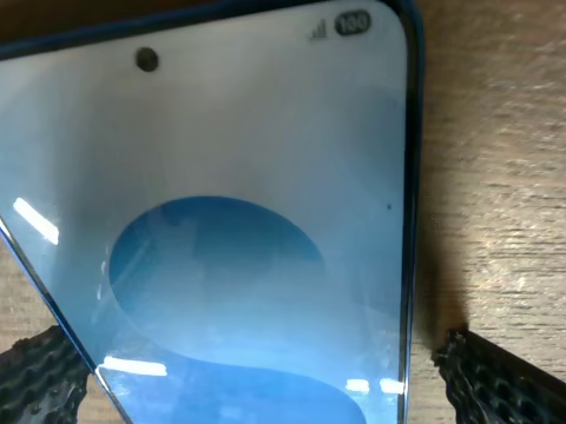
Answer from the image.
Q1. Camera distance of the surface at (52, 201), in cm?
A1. 7.1 centimetres

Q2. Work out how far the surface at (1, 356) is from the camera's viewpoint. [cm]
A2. 7.0 centimetres

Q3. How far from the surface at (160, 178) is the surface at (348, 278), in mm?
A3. 42 millimetres

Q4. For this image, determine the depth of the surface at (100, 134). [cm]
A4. 6.4 centimetres

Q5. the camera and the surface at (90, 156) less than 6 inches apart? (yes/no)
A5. yes

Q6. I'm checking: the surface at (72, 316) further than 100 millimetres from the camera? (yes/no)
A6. no

